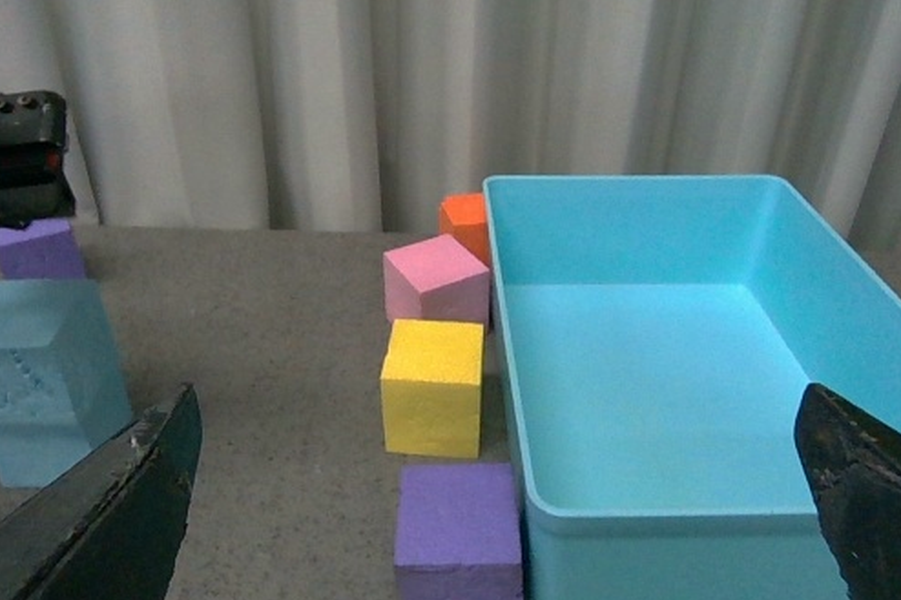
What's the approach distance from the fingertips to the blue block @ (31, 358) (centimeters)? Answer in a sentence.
That'd be 22.5 centimetres.
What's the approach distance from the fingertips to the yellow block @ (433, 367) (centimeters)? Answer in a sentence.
That'd be 26.3 centimetres.
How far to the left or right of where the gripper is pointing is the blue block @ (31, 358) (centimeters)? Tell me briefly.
For the blue block @ (31, 358): 21.8 centimetres to the left.
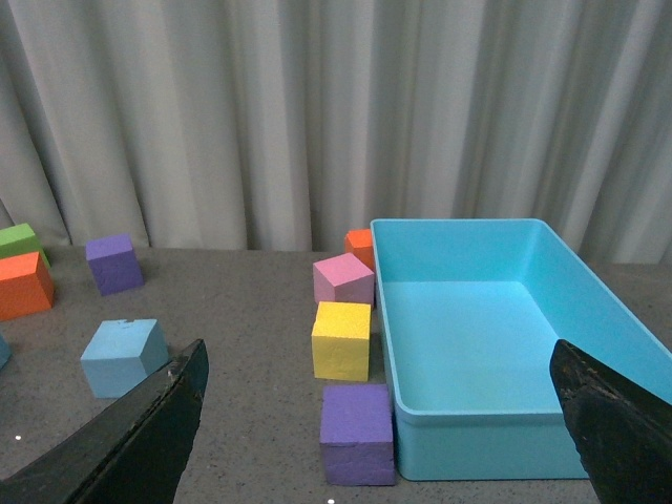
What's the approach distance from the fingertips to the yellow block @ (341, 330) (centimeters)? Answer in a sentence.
That'd be 26.4 centimetres.
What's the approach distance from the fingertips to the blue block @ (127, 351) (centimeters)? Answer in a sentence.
That'd be 23.6 centimetres.
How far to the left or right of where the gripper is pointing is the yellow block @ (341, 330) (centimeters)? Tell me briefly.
For the yellow block @ (341, 330): 0.4 centimetres to the left.
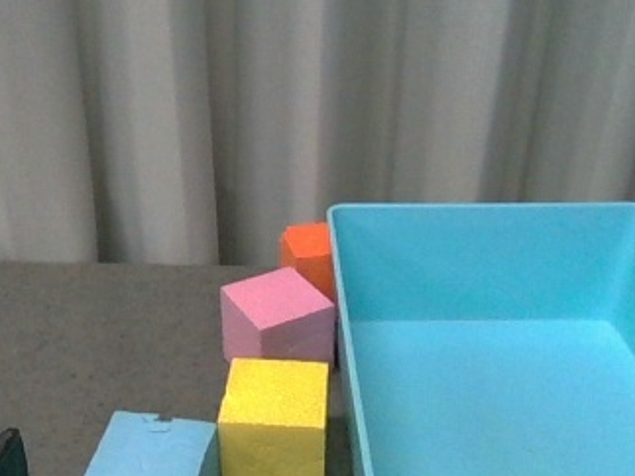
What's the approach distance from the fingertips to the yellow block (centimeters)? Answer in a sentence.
That'd be 27.1 centimetres.
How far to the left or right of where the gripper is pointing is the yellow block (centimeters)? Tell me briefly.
For the yellow block: 0.6 centimetres to the left.
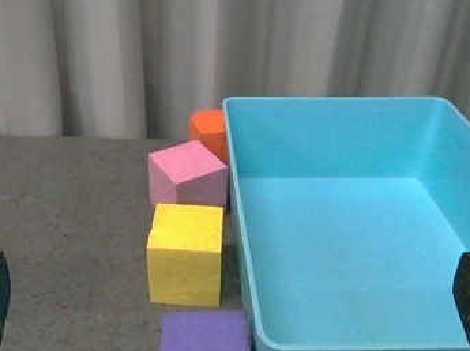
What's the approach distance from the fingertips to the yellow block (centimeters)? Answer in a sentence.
That'd be 25.4 centimetres.
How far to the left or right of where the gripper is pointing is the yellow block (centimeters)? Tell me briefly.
For the yellow block: 0.4 centimetres to the left.
